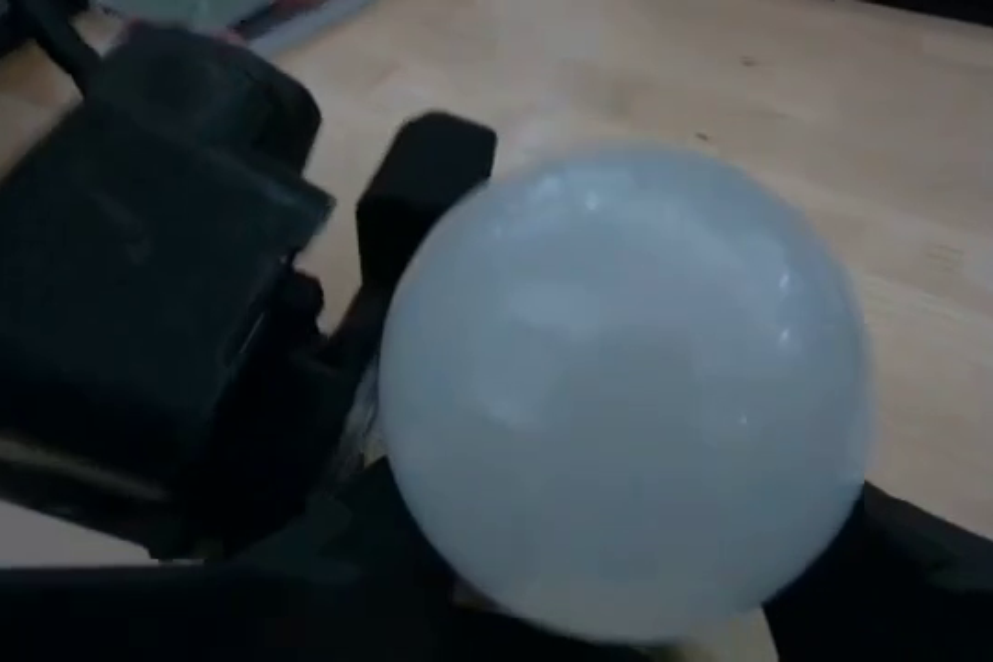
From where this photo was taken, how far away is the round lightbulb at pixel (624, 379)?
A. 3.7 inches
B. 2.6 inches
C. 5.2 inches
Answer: B
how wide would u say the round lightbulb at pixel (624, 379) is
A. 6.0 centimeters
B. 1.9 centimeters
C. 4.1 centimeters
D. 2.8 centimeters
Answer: A
